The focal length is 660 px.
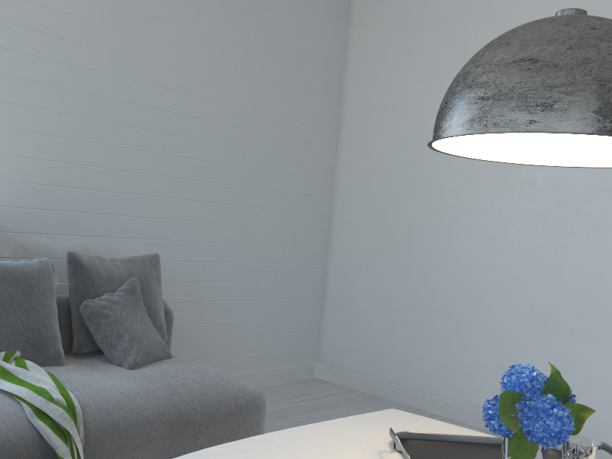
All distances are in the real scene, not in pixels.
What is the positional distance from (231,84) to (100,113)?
1.14 meters

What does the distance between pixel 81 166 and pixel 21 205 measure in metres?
0.45

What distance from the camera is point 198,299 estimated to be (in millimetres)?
4849

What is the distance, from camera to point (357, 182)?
224 inches

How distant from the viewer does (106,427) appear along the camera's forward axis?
110 inches

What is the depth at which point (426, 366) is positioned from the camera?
5146 mm

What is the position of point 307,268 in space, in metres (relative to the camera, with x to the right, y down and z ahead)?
(0.01, 0.34, 5.72)

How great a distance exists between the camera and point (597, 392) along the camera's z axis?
429 cm

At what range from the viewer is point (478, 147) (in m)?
1.85

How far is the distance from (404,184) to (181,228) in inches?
73.1

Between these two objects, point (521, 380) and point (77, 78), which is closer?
point (521, 380)

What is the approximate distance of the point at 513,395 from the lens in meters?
1.60

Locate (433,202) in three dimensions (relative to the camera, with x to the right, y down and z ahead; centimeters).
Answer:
(99, -21, 519)

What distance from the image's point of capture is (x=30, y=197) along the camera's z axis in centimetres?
385

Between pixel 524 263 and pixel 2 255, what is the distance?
3.42 meters

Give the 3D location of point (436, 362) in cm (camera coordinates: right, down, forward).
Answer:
(101, 103, 508)

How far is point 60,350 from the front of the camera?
129 inches

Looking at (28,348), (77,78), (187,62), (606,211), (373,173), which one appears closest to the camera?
(28,348)

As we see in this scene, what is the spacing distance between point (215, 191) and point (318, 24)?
1784 millimetres

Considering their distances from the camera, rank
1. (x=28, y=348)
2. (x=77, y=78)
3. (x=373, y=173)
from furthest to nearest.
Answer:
(x=373, y=173), (x=77, y=78), (x=28, y=348)

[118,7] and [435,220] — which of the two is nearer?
[118,7]

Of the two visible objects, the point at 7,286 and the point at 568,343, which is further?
the point at 568,343

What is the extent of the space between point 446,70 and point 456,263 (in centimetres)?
150
